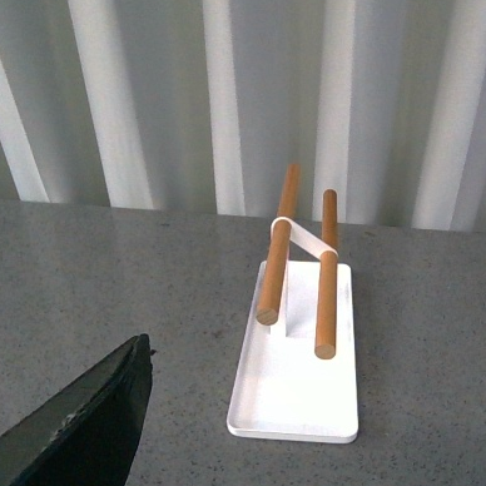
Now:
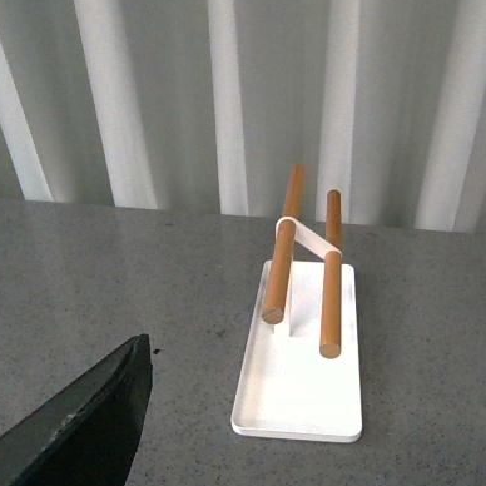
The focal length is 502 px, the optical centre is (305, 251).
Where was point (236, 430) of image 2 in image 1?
[232, 431]
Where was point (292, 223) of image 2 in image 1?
[287, 223]
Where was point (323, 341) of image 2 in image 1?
[318, 342]
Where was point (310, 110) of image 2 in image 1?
[306, 110]
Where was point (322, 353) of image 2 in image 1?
[317, 354]
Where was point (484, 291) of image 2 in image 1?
[481, 290]
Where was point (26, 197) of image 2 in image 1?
[22, 198]
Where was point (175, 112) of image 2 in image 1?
[171, 112]
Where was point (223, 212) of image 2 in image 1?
[220, 212]
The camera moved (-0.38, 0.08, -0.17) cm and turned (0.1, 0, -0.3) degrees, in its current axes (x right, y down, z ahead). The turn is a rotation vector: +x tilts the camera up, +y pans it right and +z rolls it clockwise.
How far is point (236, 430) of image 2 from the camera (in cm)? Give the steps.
Match in image 1: (232, 431)
Lens distortion: small
Without the rotation = (232, 431) rotated by (-0.1, 0, 0.3) degrees = (231, 432)
Parallax in x = 231 − 236 = -5 px, too small to triangulate
Depth ≈ 40.7 cm
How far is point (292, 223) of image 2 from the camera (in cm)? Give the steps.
Match in image 1: (287, 223)
Lens distortion: small
Without the rotation = (287, 223) rotated by (-0.1, 0, 0.3) degrees = (287, 224)
Parallax in x = 287 − 292 = -5 px, too small to triangulate
Depth ≈ 42.5 cm
